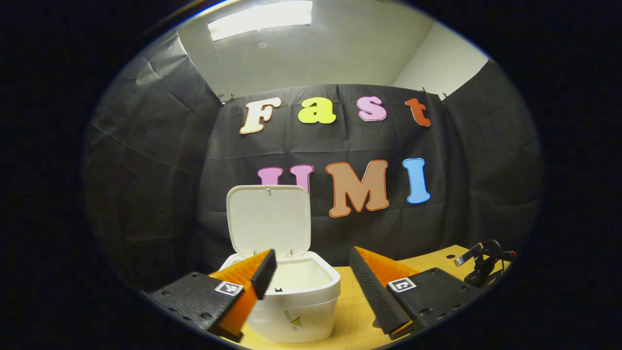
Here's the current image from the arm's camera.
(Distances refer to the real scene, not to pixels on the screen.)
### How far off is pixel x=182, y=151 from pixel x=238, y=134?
38.0cm

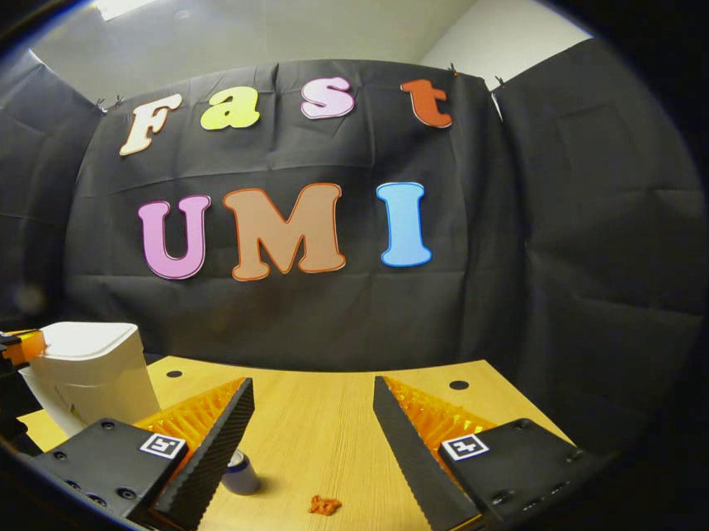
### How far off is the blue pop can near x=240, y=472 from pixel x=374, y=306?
61.8cm

